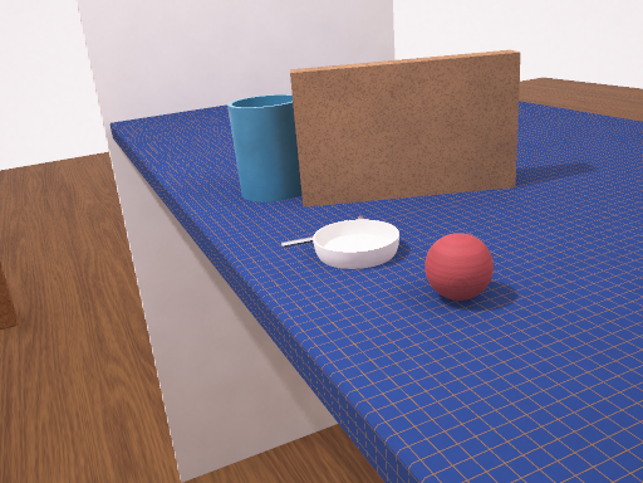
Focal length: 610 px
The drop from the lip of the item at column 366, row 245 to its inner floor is 1.2 cm.
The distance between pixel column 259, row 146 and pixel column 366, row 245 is 17.4 cm.
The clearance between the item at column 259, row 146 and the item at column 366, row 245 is 12.6 cm.
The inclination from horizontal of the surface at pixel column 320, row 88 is 90 degrees.
